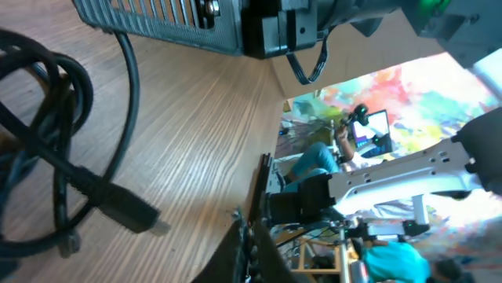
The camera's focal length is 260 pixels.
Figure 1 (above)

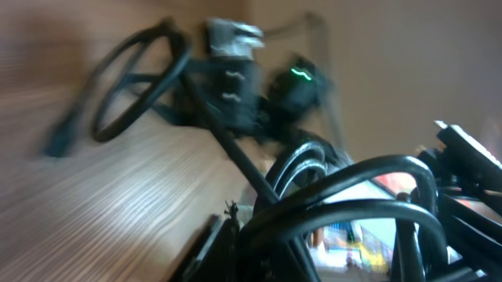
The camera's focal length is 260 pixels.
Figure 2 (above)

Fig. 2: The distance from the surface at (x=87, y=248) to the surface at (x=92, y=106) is seventeen centimetres.
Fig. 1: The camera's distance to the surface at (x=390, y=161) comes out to forty centimetres.
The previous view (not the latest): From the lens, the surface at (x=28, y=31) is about twenty centimetres away.
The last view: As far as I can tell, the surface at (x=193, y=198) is fifty-one centimetres from the camera.
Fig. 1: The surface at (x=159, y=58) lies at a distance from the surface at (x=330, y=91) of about two hundred twenty-nine centimetres.
